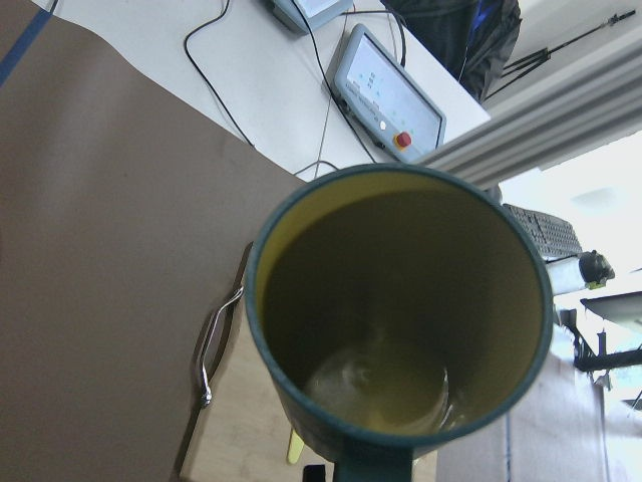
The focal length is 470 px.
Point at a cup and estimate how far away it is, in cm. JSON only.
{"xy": [379, 355], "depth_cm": 18.0}
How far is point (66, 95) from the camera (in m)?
0.418
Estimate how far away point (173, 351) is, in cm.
41.4
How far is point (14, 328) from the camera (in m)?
0.339
